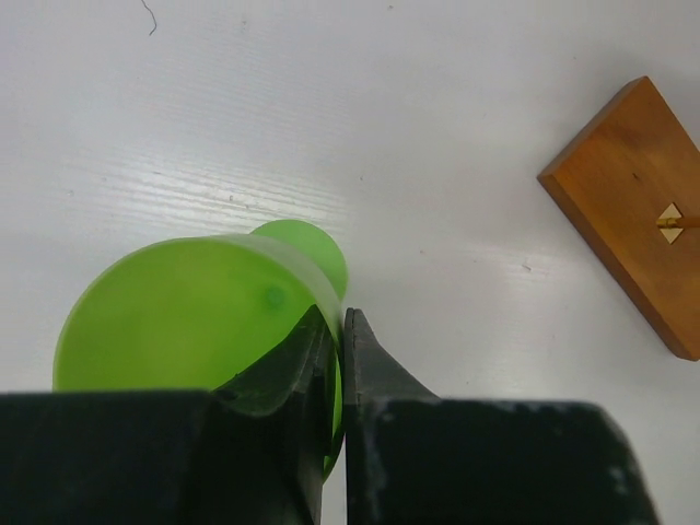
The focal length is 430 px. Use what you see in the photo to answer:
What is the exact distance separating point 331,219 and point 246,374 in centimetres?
22.3

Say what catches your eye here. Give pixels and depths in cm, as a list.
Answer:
- green bowl (186,317): 14.4 cm

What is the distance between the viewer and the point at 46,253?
265mm

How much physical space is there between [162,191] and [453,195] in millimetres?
204

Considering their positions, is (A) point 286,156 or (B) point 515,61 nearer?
(A) point 286,156

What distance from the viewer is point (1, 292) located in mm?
260

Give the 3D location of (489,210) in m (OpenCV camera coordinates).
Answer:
(0.104, -0.043, 0.329)

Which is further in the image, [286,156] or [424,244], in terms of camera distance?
[424,244]

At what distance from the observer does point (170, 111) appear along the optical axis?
27.7 cm

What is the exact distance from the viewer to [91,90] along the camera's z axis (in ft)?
0.88

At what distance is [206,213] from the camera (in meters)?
0.28

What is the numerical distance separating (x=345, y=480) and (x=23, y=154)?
30.1 centimetres

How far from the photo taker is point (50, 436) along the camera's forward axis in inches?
1.25

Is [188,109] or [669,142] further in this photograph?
[669,142]

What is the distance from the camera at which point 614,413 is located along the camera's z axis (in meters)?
0.37

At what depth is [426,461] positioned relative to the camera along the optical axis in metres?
0.03

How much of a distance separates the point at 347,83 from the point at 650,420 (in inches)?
15.15

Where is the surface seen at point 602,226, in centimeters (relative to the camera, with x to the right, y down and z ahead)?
(19.4, -3.1, 33.3)
